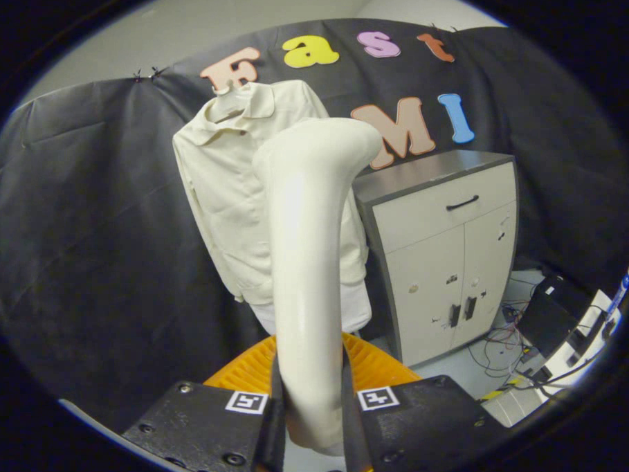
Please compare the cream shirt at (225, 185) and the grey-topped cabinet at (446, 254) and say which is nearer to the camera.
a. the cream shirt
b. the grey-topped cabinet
a. the cream shirt
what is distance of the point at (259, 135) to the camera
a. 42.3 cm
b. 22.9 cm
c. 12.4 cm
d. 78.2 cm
a. 42.3 cm
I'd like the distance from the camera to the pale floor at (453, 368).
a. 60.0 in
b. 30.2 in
b. 30.2 in
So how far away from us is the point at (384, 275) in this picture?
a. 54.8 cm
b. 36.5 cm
a. 54.8 cm
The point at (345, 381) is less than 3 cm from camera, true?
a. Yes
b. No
b. No
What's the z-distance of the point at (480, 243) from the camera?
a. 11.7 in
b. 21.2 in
b. 21.2 in
